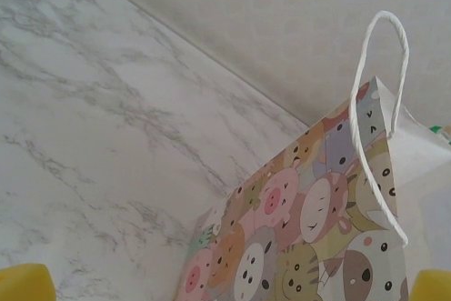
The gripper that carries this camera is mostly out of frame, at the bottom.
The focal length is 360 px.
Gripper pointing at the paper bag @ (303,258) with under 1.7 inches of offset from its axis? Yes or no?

no

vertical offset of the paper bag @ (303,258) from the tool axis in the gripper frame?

3.4 inches down

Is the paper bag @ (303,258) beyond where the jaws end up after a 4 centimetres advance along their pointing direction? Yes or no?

yes

